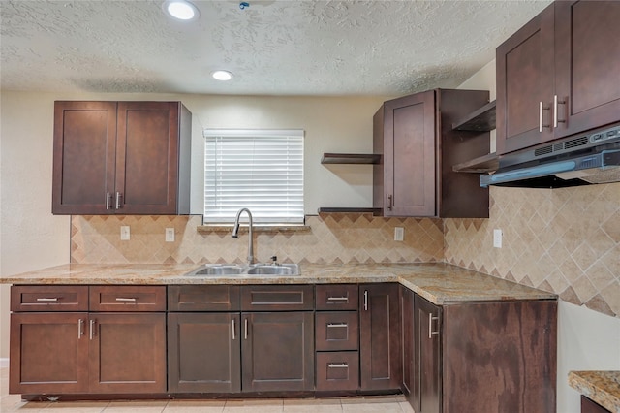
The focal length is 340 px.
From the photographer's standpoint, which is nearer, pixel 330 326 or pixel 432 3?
pixel 432 3

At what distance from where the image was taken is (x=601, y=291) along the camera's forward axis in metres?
1.51

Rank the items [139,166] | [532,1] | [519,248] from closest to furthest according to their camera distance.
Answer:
[532,1]
[519,248]
[139,166]

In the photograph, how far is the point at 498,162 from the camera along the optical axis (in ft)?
6.18

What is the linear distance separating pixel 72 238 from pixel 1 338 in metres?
0.98

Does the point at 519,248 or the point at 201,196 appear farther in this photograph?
the point at 201,196

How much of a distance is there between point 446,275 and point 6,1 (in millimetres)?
2968

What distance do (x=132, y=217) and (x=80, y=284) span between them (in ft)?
2.54

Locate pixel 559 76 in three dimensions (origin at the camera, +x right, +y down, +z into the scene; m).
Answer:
(1.00, -0.52, 1.36)

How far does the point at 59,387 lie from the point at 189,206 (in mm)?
1521

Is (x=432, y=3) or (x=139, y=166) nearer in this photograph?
(x=432, y=3)

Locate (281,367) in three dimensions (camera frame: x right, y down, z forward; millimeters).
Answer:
(-197, 1114, 2350)

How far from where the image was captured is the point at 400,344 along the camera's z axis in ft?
7.74

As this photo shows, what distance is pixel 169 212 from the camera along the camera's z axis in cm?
263

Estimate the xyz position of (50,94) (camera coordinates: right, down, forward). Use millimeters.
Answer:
(-2223, -960, 2918)

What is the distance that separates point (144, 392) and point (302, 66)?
8.18ft

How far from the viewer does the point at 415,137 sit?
247 centimetres

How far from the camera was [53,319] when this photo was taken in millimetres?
2291

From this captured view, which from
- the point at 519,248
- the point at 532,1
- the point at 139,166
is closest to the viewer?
the point at 532,1

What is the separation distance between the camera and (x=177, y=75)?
2559 mm

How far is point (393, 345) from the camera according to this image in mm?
2373

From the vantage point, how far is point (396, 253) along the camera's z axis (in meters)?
3.00

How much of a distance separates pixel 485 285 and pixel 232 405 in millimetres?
1850
